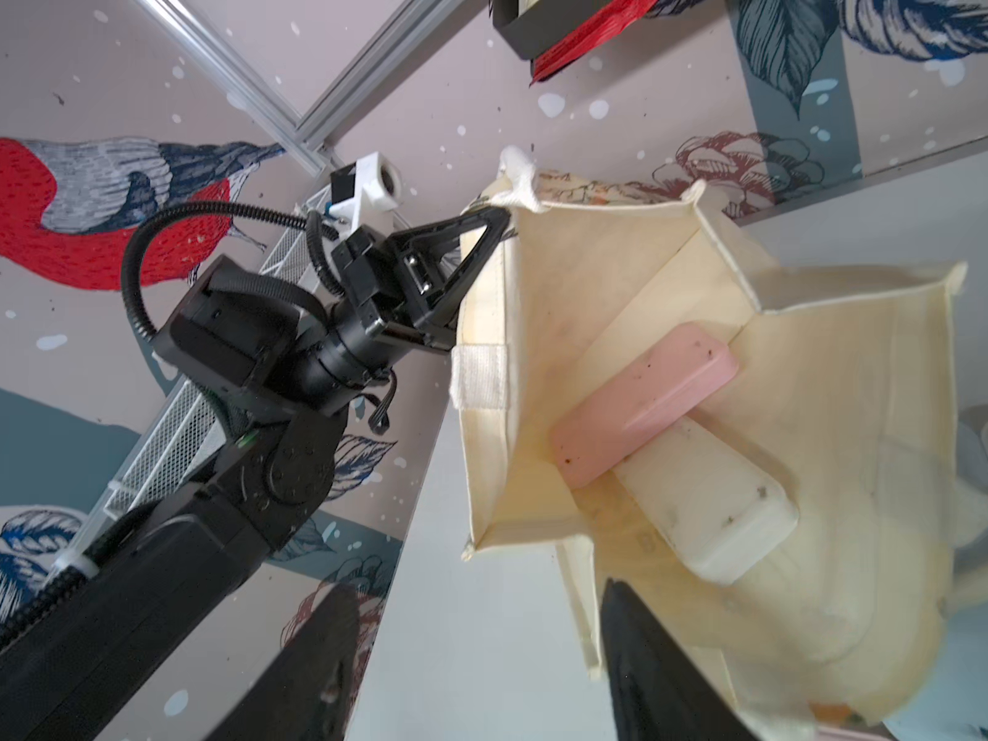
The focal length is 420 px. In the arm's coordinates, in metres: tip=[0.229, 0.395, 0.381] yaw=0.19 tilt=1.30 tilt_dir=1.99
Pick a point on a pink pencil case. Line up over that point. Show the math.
Pink pencil case: at (647, 397)
Where the gripper would land: (790, 734)
Gap right in the image ≈ 0.010 m (measured parallel to the ground, though from here the point appears left of the landing spot)
Gap up in the image ≈ 0.182 m
Image right, in the arm's axes = (cos(yaw), sin(yaw)) = (cos(0.19), sin(0.19)) = (0.982, 0.189)
Image up, in the arm's axes = (-sin(yaw), cos(yaw)) = (-0.189, 0.982)
Move = gap right × image right + gap up × image up = 0.010 × (0.982, 0.189) + 0.182 × (-0.189, 0.982) = (-0.025, 0.181) m
Target = tip + move = (0.229, 0.395) + (-0.025, 0.181) = (0.204, 0.576) m
Distance to move = √((-0.025)² + 0.181²) = 0.183 m
Lined up before the move (within 0.02 m)? 0.183 ≥ 0.02, so no
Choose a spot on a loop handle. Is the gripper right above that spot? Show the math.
Loop handle: at (517, 174)
Where the gripper would land: (790, 734)
Gap right in the image ≈ 0.014 m (measured parallel to the ground, though from here the point appears left of the landing spot)
Gap up in the image ≈ 0.216 m
Image right, in the arm's axes = (cos(yaw), sin(yaw)) = (cos(0.19), sin(0.19)) = (0.982, 0.189)
Image up, in the arm's axes = (-sin(yaw), cos(yaw)) = (-0.189, 0.982)
Move = gap right × image right + gap up × image up = 0.014 × (0.982, 0.189) + 0.216 × (-0.189, 0.982) = (-0.027, 0.215) m
Target = tip + move = (0.229, 0.395) + (-0.027, 0.215) = (0.202, 0.610) m
Distance to move = √((-0.027)² + 0.215²) = 0.217 m
Lined up (within 0.02 m)? 0.217 ≥ 0.02, so no
